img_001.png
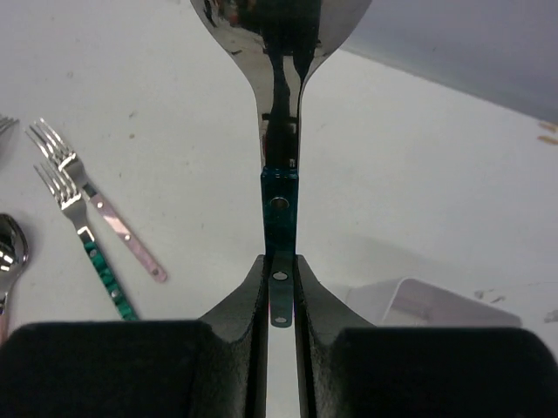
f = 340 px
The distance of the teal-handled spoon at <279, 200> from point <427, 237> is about 13.0 inches.
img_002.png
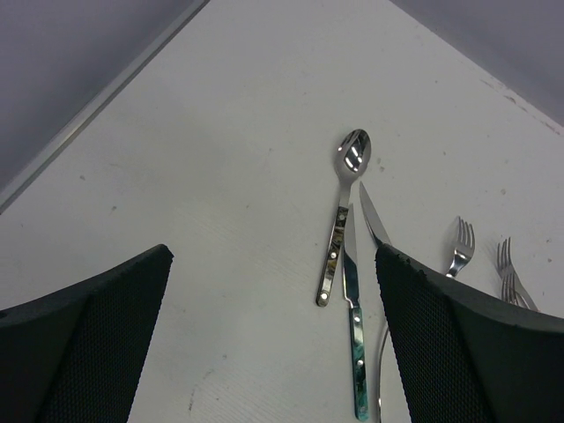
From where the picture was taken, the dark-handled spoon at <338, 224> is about 15.5 inches away.
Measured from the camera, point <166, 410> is 12.8 inches away.
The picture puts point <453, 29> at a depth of 20.5 inches.
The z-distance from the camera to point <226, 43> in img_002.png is 17.0 inches.
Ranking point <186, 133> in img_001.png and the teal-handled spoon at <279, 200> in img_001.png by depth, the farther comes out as point <186, 133> in img_001.png.
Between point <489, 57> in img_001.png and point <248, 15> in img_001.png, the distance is 18.5 inches.
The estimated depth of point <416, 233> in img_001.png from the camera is 15.4 inches.
